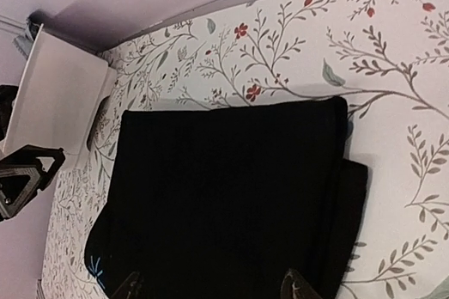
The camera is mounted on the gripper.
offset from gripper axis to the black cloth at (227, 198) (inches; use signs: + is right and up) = (+0.5, -2.0)
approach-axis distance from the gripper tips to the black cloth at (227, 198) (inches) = 4.6
